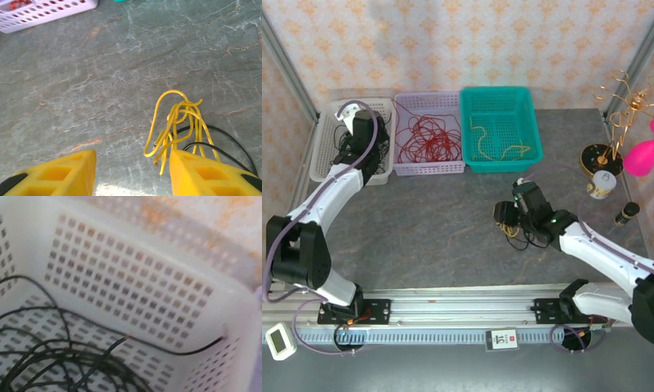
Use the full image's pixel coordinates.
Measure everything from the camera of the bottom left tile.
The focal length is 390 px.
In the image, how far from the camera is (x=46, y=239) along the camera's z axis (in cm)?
39.7

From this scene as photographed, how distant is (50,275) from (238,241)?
199 millimetres

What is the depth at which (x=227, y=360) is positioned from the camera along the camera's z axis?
315 mm

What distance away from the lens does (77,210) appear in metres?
0.375

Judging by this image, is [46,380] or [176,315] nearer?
[46,380]

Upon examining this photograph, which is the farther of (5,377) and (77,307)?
(77,307)

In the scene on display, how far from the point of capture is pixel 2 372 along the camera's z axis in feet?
1.135

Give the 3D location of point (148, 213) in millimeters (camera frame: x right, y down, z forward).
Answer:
(19, -89, 438)

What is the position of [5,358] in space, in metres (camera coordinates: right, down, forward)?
(-0.113, 0.059, 0.356)

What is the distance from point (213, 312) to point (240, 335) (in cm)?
4.6

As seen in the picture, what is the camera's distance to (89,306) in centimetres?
41.5

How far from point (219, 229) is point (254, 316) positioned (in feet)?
0.374

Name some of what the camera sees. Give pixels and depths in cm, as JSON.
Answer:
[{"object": "white basket", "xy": [136, 283], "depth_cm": 38.7}]

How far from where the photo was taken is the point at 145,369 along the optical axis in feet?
1.267

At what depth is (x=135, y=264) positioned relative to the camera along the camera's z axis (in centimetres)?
37.8

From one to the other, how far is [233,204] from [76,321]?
19.7 cm

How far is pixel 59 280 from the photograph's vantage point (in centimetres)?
41.6

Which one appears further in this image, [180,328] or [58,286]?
[58,286]
